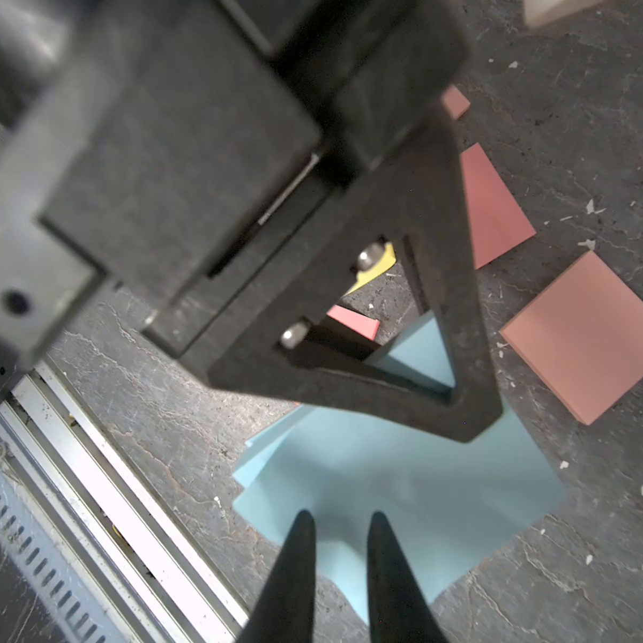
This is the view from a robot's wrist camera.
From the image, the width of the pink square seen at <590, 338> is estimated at 3.2 inches.
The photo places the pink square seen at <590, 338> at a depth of 9.5 inches.
